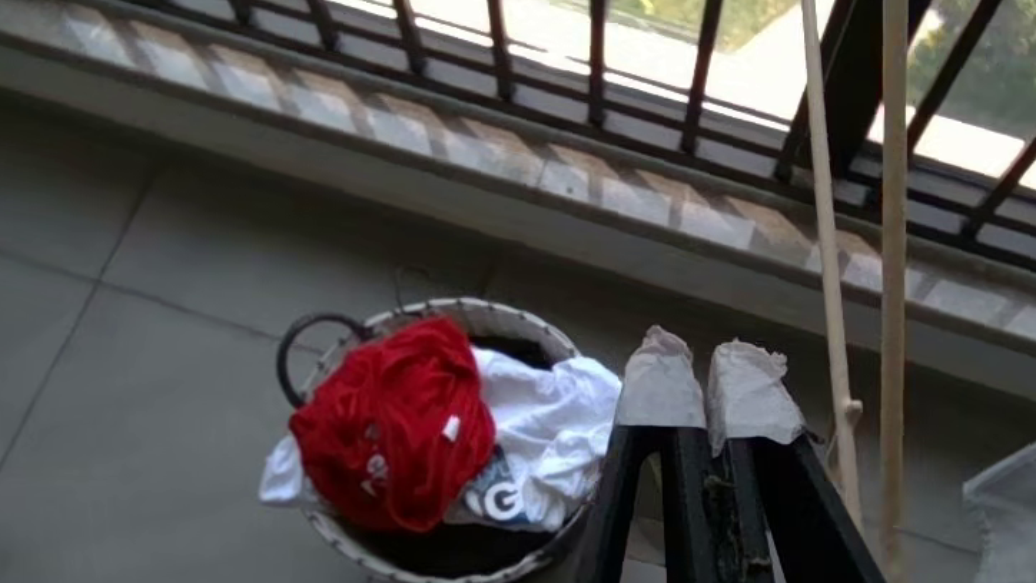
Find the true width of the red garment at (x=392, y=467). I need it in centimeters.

Just about 24.0 centimetres.

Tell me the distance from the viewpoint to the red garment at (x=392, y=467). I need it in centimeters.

It's roughly 104.6 centimetres from the lens.

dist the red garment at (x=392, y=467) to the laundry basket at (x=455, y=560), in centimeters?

My estimate is 16.7 centimetres.

